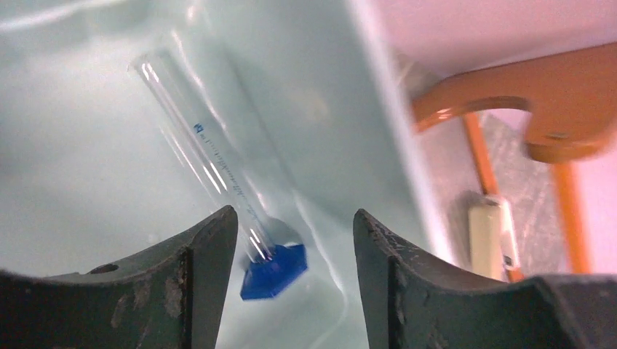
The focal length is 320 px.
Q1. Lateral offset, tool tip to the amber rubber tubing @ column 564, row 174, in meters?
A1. Right: 0.143 m.

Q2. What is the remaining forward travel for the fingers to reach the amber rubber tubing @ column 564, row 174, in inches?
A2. 1.0 in.

